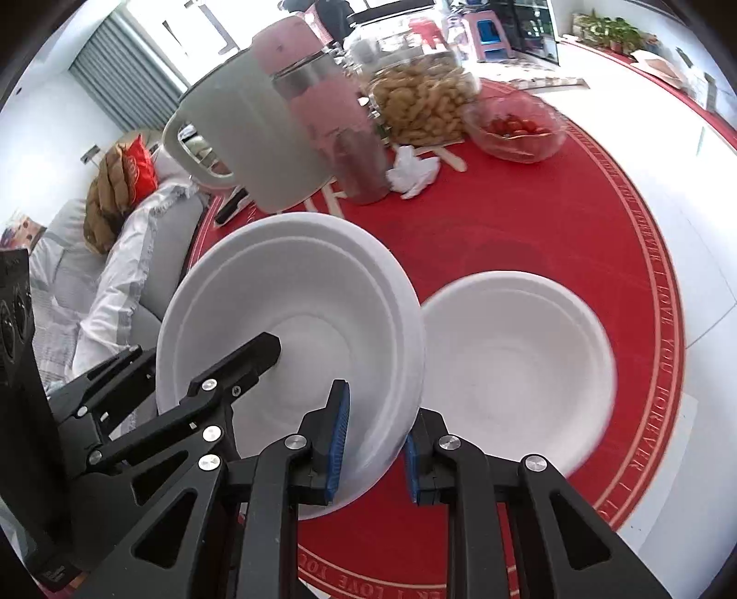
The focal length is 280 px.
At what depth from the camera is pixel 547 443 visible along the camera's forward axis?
0.434ft

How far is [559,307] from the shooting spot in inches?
5.50

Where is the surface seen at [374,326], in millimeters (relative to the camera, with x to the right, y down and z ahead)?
(1, 4, 114)

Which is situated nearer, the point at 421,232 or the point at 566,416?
the point at 566,416

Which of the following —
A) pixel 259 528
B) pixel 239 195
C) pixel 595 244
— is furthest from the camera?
pixel 239 195

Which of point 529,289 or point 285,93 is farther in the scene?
point 285,93

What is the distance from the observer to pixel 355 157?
25.8cm

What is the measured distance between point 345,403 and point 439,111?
0.341 metres

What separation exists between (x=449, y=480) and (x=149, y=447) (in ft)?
0.332

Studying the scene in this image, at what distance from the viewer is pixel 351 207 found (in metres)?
0.322

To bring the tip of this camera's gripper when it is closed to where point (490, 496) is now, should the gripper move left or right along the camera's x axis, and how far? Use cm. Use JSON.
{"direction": "right", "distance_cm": 2.7}

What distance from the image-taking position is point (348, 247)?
0.111m

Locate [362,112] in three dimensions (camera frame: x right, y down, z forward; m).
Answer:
(-0.008, -0.198, 0.227)

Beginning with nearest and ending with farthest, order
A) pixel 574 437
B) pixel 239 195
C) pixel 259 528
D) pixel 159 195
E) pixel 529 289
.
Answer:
pixel 259 528 → pixel 574 437 → pixel 529 289 → pixel 239 195 → pixel 159 195

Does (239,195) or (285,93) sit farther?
(239,195)

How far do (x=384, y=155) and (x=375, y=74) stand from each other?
0.176 meters

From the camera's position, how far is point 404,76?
276 mm

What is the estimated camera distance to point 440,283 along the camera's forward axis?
9.11 inches

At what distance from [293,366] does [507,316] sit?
0.422 feet

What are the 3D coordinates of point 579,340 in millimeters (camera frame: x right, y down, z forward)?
(121, 15, 133)

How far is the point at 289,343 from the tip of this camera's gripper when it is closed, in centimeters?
5.1

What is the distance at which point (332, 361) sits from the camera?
135 millimetres

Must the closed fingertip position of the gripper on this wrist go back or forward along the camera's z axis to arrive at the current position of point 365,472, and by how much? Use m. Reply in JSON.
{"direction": "back", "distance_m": 0.046}

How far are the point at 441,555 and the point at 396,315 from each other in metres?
0.172

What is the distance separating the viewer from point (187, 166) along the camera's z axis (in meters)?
0.316

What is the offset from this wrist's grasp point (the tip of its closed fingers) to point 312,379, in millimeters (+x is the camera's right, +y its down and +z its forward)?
(-30, -5, 7)

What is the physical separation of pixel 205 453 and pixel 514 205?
293 mm
